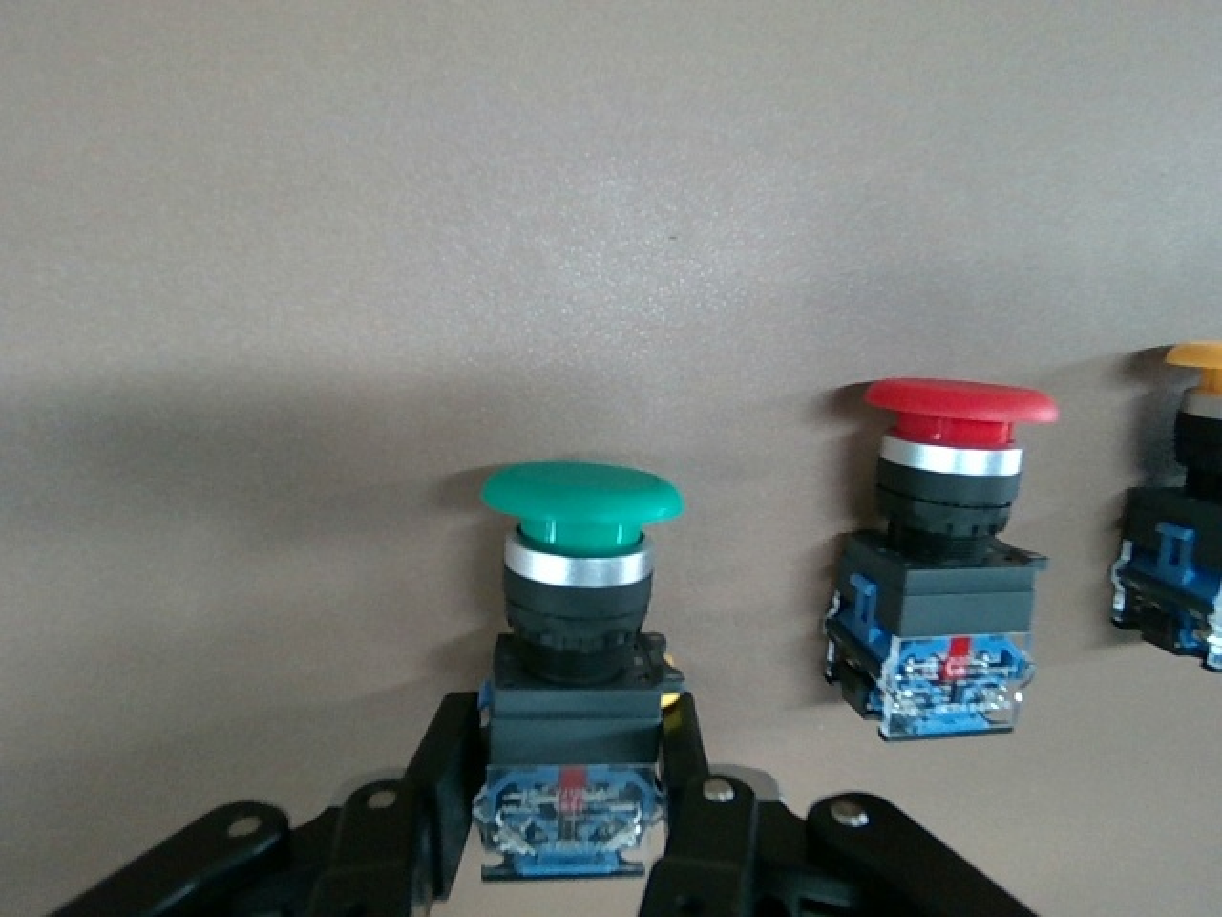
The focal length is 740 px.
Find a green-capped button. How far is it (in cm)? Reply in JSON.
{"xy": [575, 507], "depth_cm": 13.1}
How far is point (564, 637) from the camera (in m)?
0.135
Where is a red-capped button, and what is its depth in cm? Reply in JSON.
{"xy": [948, 411], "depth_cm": 14.7}
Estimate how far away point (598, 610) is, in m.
0.134
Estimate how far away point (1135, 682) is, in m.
0.203
